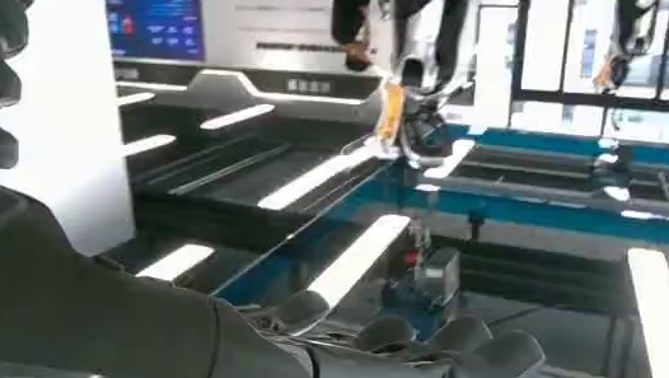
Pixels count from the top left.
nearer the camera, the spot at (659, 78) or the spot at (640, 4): the spot at (640, 4)
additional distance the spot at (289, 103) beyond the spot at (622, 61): 4.5 m
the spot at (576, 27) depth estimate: 7.0 m
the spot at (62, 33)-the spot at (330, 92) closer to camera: the spot at (62, 33)
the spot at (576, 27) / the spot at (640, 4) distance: 3.9 m
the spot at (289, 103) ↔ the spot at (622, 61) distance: 5.2 m
